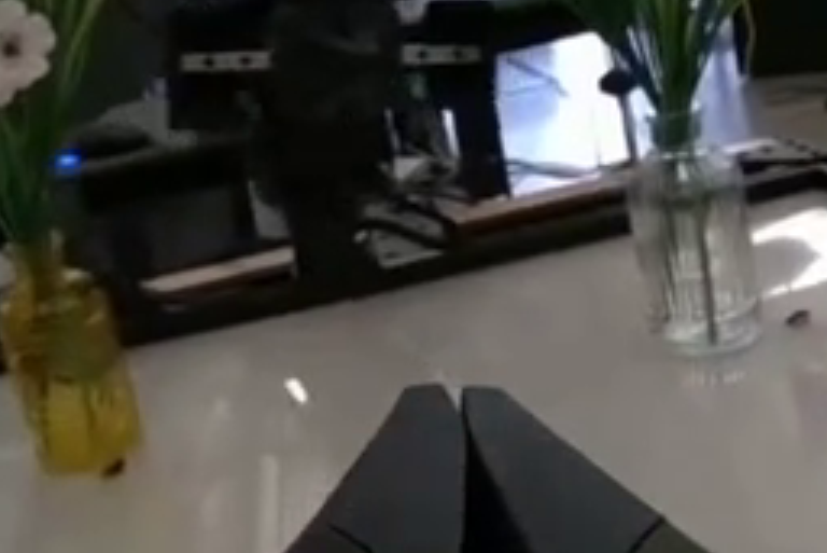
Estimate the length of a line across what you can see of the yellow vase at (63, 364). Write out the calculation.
Physical span ≈ 5.9 cm
Edge pixels: (14, 381), (118, 346)
Apparent span = √((118 − 14)² + (381 − 346)²) = 110 px
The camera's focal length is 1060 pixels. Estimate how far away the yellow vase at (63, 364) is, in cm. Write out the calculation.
Depth = focal length × physical span / apparent span = 1060 × 5.9 / 110 = 56.9 cm
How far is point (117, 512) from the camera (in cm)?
52.9
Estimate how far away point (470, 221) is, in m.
0.834
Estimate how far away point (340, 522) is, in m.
0.075
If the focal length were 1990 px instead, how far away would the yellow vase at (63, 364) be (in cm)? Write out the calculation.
Depth = focal length × physical span / apparent span = 1990 × 5.9 / 110 = 106.7 cm
